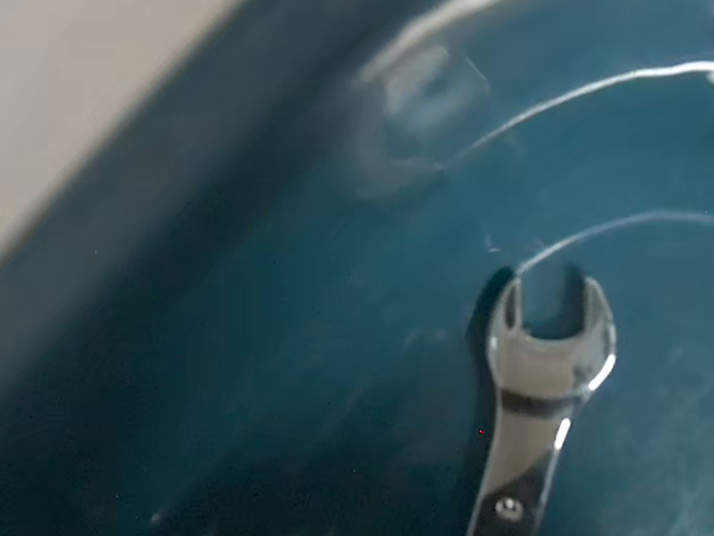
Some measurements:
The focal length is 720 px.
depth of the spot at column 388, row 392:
100 millimetres
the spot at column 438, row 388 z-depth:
98 millimetres
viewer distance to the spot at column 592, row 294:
91 millimetres
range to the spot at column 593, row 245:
91 millimetres
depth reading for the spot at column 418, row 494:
98 millimetres
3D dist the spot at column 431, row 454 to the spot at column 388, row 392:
10 millimetres
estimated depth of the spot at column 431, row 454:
98 millimetres
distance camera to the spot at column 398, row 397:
99 millimetres
